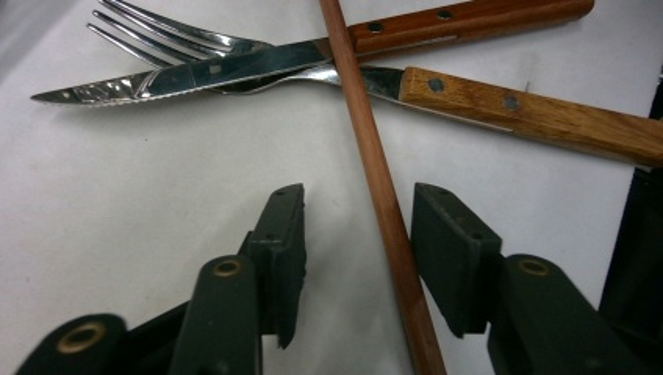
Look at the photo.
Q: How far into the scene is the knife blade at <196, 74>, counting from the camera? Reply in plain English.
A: I'd estimate 4.5 inches.
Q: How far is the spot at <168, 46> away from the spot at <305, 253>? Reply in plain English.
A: 3.6 inches or so.
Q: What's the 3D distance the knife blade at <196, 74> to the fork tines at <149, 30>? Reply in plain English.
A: Close to 1.2 inches.
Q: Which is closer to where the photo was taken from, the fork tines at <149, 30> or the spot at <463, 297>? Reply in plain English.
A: The spot at <463, 297> is the nearer one.
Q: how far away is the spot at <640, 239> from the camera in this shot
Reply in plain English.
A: The depth is 4.5 inches.
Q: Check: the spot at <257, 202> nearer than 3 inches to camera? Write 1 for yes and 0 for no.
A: 0
